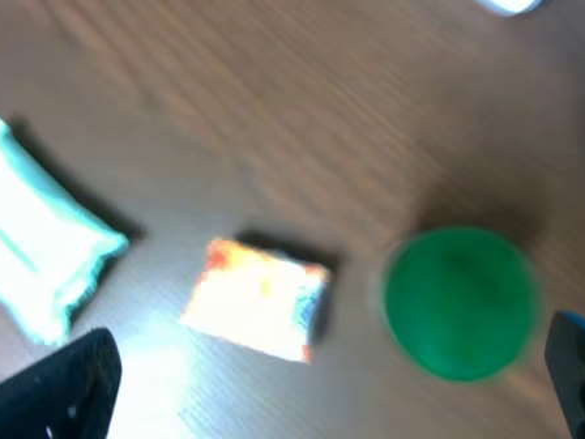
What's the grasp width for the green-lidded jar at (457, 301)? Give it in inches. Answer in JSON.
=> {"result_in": 2.6}
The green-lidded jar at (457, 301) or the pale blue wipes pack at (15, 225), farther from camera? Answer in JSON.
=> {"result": "pale blue wipes pack"}
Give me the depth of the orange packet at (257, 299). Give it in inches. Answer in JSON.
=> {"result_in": 9.4}
